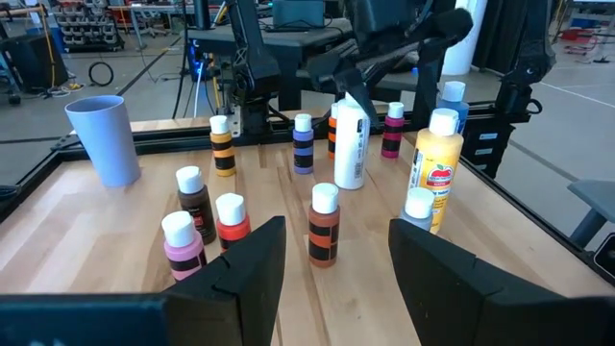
A rope from the camera is just long enough to reach the pale purple bottle located at column 302, row 133. Would it reach the red-labelled bottle located at column 233, row 227 too?
Answer:
yes
Once the picture is rotated 180 degrees, which would have the smaller top-origin y pixel value, the red-labelled bottle located at column 233, row 227 or the pale purple bottle located at column 302, row 133?
Answer:
the red-labelled bottle
On a centred gripper, which side is a bumper pad against the pink-labelled bottle located at column 184, row 249 least needed, right or left?
Answer:
right
Relative to the red-labelled bottle located at column 233, row 227, is a leftward gripper move in the camera view a move away from or toward it?
Answer:
toward
By the rule that equal-sized things look smaller with distance, which of two equal-sized objects at these positions would seem largest, the pale purple bottle located at column 302, row 133 or the red-labelled bottle located at column 233, row 227?
Answer:
the red-labelled bottle
